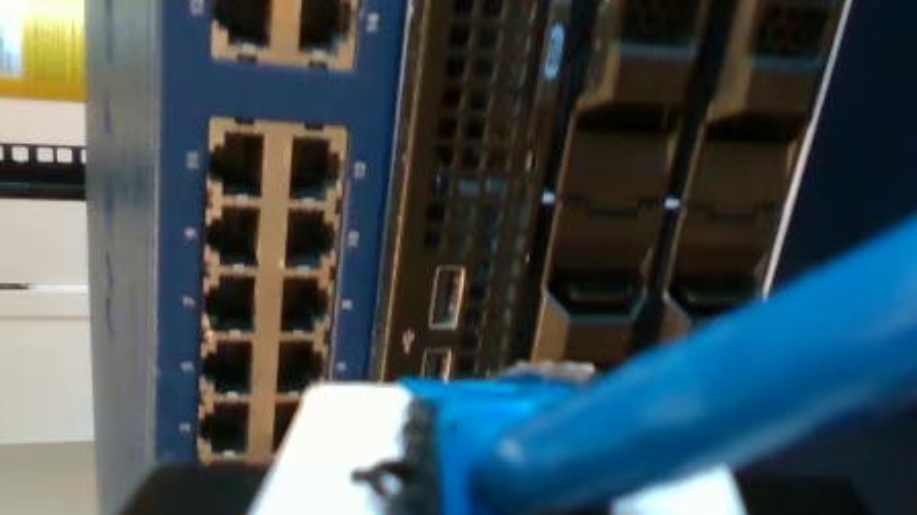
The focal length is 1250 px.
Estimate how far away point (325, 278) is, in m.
0.27
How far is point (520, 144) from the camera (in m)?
0.25
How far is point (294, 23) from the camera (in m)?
0.23
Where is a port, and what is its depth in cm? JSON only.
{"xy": [448, 284], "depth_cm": 26.5}
